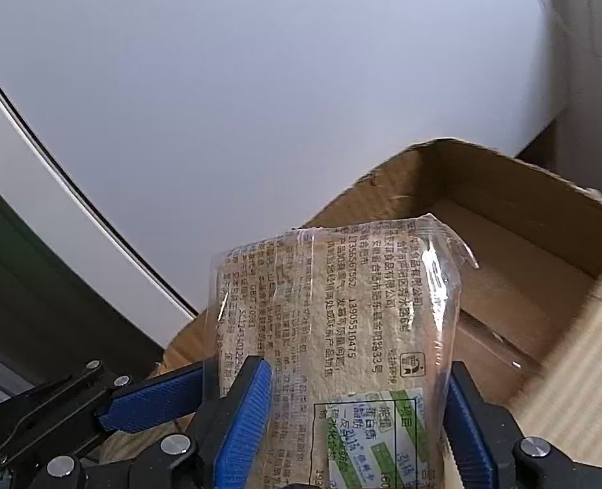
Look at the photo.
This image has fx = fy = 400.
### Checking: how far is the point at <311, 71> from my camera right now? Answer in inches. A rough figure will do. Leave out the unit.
12

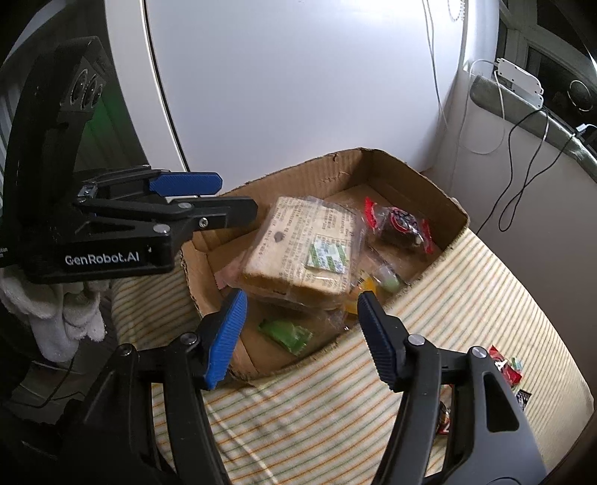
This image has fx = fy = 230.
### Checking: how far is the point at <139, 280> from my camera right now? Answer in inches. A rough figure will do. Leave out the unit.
9

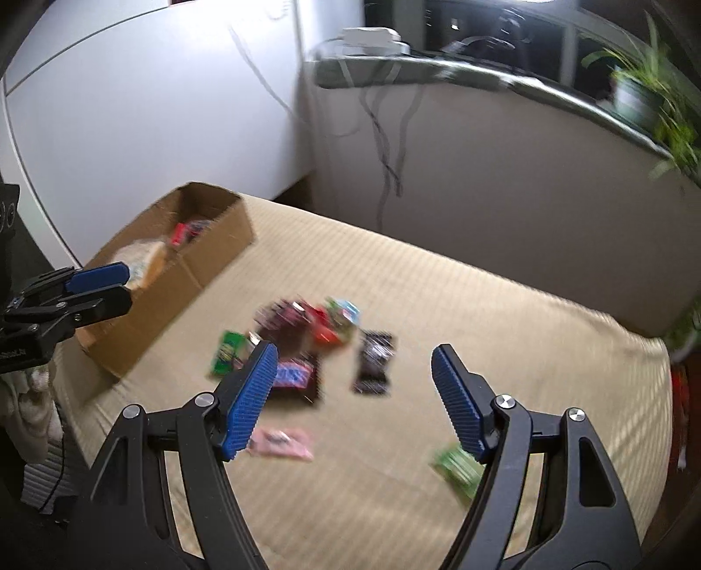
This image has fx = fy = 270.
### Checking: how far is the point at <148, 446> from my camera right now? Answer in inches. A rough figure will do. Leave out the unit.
2

